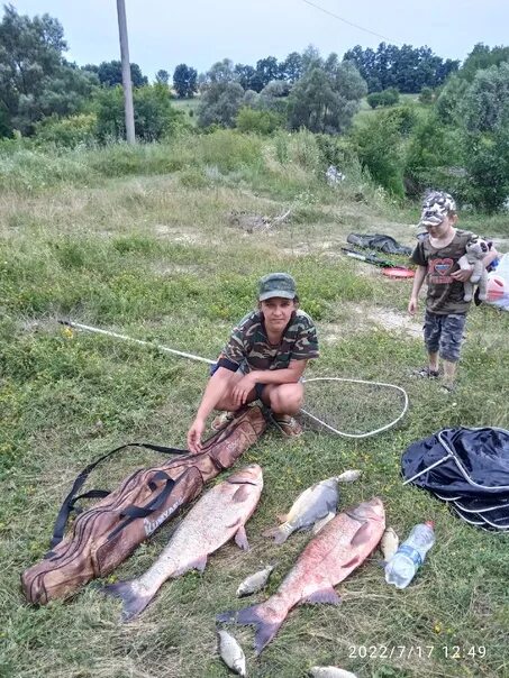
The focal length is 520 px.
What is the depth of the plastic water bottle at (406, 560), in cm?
234.4
